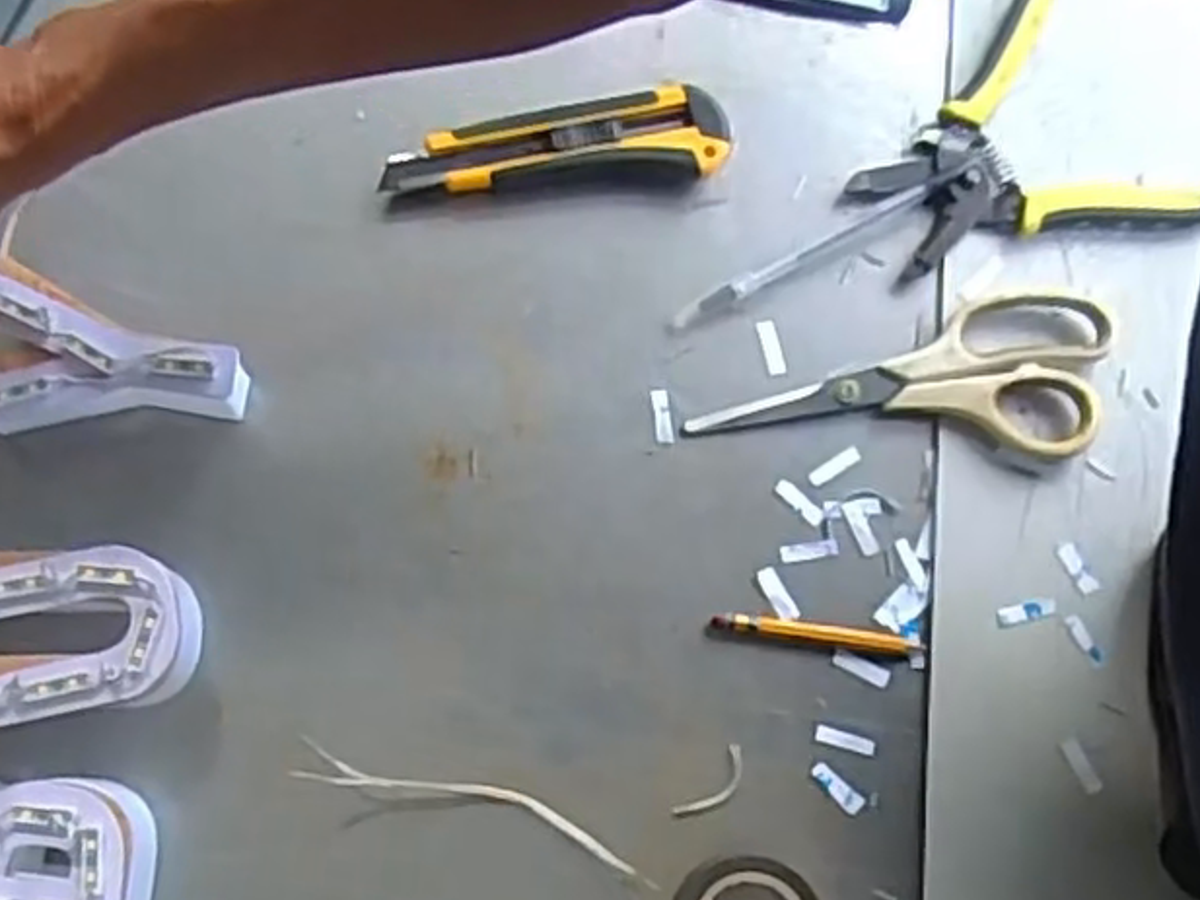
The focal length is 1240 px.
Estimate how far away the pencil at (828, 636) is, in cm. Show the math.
Opposite edges: (706, 623), (922, 650)
Real span parallel to the image plane ≈ 9.6 cm
Apparent span = √((922 - 706)² + (650 - 623)²) = 218 px
Depth = focal length · real span / apparent span = 1240 · 9.6 / 218 = 54.6 cm
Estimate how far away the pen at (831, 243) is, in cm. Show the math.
Opposite edges: (672, 329), (954, 176)
Real span parallel to the image plane ≈ 14.7 cm
Apparent span = √((954 - 672)² + (329 - 176)²) = 321 px
Depth = focal length · real span / apparent span = 1240 · 14.7 / 321 = 56.8 cm
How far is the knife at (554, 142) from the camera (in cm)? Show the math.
Opposite edges: (389, 158), (731, 131)
Real span parallel to the image plane ≈ 16.0 cm
Apparent span = √((731 - 389)² + (158 - 131)²) = 343 px
Depth = focal length · real span / apparent span = 1240 · 16.0 / 343 = 57.8 cm
